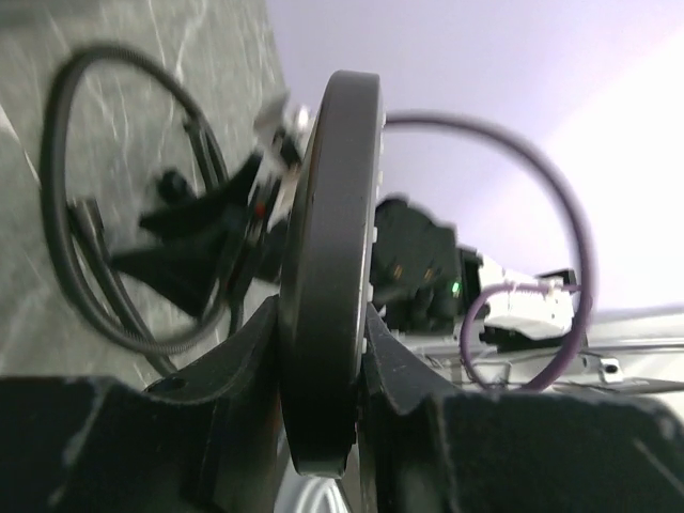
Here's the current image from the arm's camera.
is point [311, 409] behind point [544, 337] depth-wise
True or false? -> False.
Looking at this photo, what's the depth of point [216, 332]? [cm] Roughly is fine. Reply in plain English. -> The depth of point [216, 332] is 49 cm.
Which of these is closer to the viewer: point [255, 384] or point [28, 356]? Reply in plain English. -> Of point [255, 384] and point [28, 356], nearest the camera position is point [255, 384].
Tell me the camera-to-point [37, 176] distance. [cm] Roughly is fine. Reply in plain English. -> In this image, the depth of point [37, 176] is roughly 29 cm.
